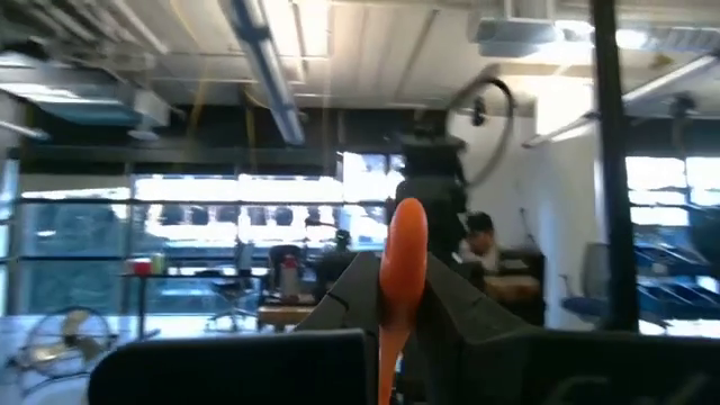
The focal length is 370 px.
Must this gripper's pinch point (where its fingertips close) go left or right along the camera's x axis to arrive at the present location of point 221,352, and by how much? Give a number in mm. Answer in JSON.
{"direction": "left", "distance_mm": 24}

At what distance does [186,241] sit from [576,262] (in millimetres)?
4486

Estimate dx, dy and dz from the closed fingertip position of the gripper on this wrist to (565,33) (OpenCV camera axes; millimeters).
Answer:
(1664, -1444, 2865)

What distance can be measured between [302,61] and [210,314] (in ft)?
9.97

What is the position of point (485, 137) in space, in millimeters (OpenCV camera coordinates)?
(1601, -887, 4733)

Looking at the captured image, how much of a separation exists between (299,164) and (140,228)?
211.8cm

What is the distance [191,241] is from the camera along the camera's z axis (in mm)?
4474

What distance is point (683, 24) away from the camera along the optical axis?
269.0 cm

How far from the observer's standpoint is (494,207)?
4544 mm

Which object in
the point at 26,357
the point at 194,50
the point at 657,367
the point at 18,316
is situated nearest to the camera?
the point at 657,367

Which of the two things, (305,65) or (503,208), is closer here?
(305,65)

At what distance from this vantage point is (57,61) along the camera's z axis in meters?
3.49

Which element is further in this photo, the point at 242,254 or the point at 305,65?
the point at 242,254

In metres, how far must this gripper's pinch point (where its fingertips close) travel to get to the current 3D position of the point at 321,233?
4.49

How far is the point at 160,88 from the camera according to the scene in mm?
4273

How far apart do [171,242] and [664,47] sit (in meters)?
5.32

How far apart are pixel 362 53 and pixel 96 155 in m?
3.57

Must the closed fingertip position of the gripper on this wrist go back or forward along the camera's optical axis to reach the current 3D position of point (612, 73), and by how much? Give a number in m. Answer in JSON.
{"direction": "forward", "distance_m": 0.542}

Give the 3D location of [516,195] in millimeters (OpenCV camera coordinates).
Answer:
(1940, -135, 4561)

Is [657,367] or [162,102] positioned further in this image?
[162,102]

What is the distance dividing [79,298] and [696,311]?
680.0cm

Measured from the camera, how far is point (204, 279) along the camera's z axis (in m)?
4.29

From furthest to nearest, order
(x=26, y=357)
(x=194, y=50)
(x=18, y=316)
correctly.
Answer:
(x=18, y=316), (x=194, y=50), (x=26, y=357)

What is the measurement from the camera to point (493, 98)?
477.4 cm

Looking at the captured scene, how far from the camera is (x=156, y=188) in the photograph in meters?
4.55

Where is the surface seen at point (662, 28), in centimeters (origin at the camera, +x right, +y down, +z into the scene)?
(224.2, -132.6, 269.7)

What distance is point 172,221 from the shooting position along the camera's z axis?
4.51 metres
